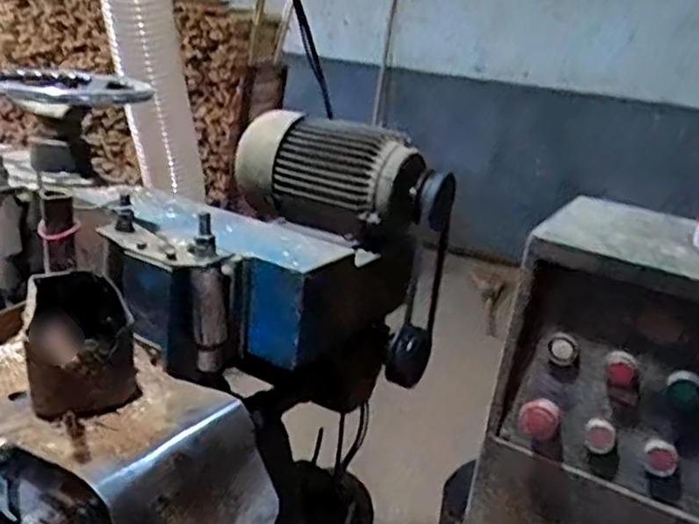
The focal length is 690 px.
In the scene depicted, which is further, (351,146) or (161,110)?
(161,110)

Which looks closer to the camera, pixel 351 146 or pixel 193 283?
pixel 193 283

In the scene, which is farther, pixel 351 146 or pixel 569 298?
pixel 351 146

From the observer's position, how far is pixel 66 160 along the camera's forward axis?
1.09 metres

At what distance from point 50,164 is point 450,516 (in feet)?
3.39

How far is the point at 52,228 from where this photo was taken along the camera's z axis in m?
0.83

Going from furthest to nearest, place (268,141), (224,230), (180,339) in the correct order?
(268,141), (224,230), (180,339)

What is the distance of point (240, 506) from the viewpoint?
30.69 inches

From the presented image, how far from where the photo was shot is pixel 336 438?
1283 mm

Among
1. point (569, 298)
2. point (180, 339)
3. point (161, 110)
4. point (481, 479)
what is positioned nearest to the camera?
point (569, 298)

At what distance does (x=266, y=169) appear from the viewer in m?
1.05

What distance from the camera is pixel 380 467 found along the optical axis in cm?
210.0

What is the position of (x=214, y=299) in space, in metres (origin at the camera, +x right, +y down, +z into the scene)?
(-0.163, 0.046, 0.823)

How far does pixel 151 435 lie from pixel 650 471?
1.603 feet

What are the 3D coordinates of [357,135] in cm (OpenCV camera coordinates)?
(1.2, -19.0, 103.7)

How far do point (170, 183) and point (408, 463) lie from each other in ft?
3.84

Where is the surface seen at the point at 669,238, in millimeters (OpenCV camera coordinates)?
(307, -22, 677)

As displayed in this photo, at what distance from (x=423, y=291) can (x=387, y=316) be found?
0.303ft

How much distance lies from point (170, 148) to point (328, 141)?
0.48m

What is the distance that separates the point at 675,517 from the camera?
0.65 meters

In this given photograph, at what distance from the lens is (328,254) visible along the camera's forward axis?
923 mm

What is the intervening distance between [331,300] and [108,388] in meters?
0.51

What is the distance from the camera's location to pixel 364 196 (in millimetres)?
1002
